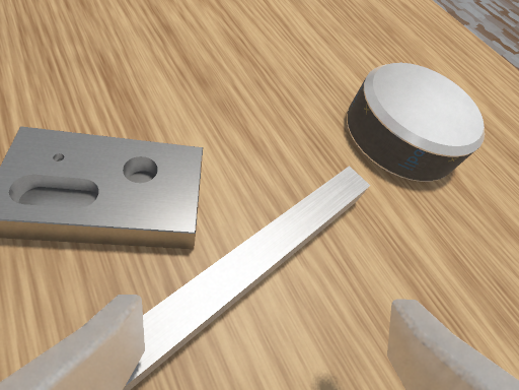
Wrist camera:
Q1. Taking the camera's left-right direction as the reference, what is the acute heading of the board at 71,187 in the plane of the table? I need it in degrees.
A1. 2

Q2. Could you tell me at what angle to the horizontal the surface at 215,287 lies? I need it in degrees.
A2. 0

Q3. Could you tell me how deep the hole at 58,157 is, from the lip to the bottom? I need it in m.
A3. 0.004

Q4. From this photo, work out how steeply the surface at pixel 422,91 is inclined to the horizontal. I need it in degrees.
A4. 0

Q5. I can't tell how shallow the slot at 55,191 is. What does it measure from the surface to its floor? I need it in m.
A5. 0.010

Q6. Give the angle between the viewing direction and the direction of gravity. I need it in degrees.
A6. 35

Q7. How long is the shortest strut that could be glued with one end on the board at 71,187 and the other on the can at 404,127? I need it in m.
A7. 0.106

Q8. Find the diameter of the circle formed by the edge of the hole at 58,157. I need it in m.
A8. 0.005

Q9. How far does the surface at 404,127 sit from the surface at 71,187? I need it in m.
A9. 0.182

